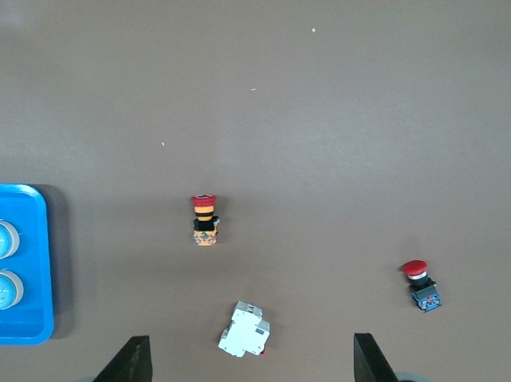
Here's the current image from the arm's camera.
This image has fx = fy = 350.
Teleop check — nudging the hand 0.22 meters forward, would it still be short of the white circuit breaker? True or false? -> True
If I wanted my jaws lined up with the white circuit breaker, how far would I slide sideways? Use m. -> 0.031 meters to the left to line up with the white circuit breaker.
